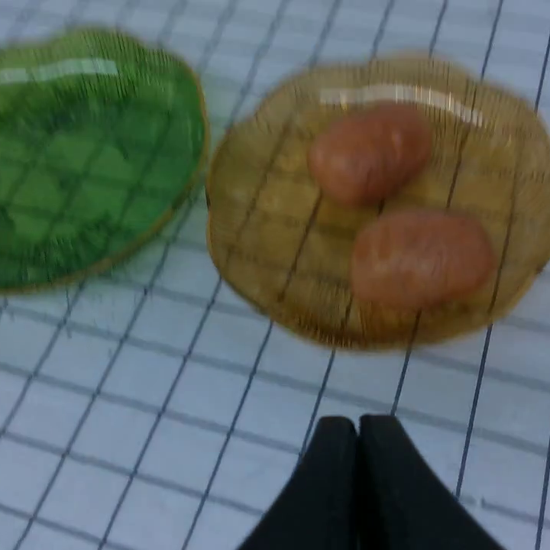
1. To photograph it on a seamless paper sweep, which of the amber plate located at (279,231) or the potato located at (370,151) would need the longer sheet?
The amber plate
2. If claim one is that the amber plate located at (279,231) is narrower than the potato and claim two is that the amber plate located at (279,231) is wider than the potato, which is accurate, claim two or claim one?
Claim two
3. To tow the potato closer to the centre of the photo, which side of it should the rope be tied to, right or left?
Left
